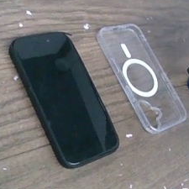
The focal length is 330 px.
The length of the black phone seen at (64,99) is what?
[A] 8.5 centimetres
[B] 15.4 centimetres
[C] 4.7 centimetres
[B] 15.4 centimetres

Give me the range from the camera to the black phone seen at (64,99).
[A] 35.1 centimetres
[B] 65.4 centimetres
[A] 35.1 centimetres

